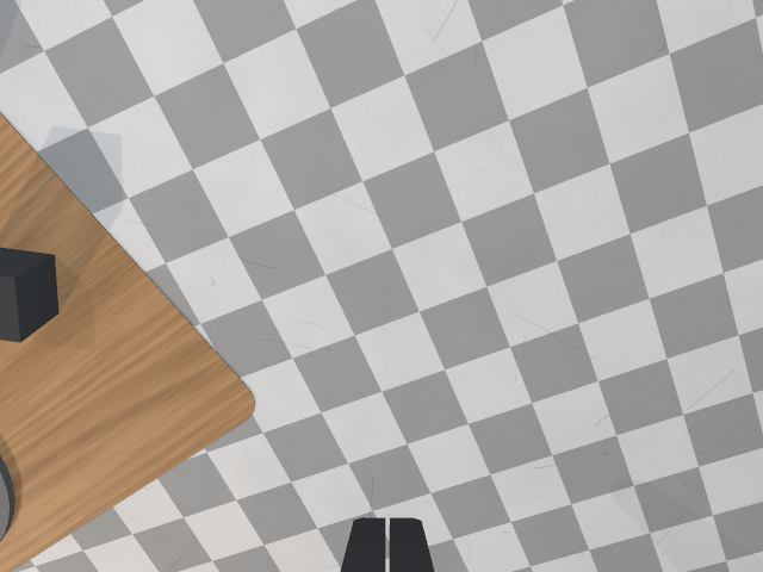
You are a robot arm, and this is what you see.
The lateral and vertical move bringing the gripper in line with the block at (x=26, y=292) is 12.3 centimetres to the left and 0.3 centimetres up.
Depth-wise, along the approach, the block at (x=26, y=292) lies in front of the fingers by 10.5 centimetres.
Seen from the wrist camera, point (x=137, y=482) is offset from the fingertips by 10.5 centimetres to the left.
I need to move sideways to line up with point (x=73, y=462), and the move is 13.1 centimetres to the left.
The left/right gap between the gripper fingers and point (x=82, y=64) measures 9.9 centimetres to the left.
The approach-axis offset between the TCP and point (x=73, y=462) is 12.3 centimetres.
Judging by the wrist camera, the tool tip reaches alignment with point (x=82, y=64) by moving up.
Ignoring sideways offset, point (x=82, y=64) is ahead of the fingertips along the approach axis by 12.3 centimetres.
